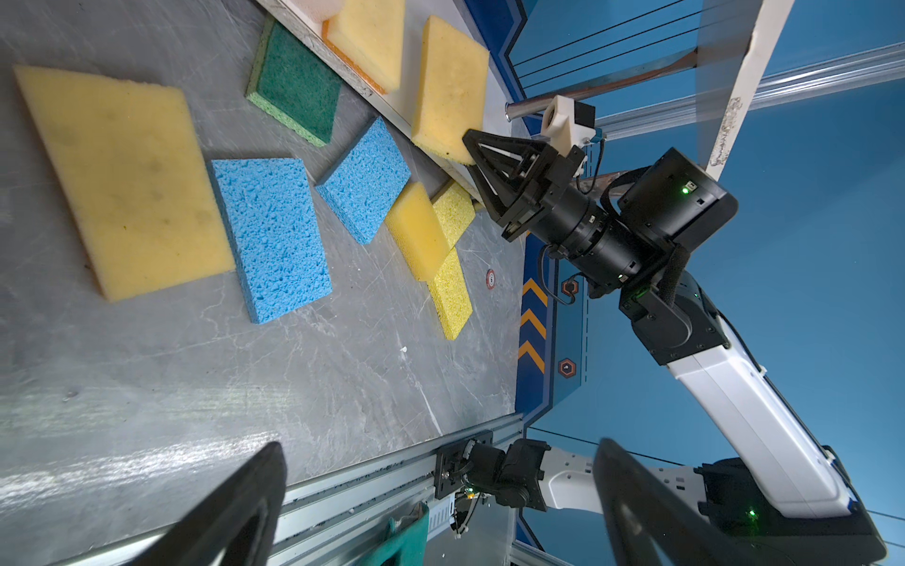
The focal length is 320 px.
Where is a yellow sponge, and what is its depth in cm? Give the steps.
Pixel: (413, 222)
Endpoints: (400, 194), (435, 274)
Span in the image = √((435 - 400)² + (274 - 194)²) = 87 px
True span ≈ 11.3 cm
Distance from the camera = focal length · true span / span in the image = 320 · 11.3 / 87 = 41.6 cm
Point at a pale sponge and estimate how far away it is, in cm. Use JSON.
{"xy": [114, 128], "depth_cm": 18.0}
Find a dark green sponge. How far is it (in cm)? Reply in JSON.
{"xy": [293, 85], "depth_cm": 27.3}
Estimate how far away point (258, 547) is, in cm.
7.9
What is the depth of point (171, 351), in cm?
21.9
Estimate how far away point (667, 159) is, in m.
0.259
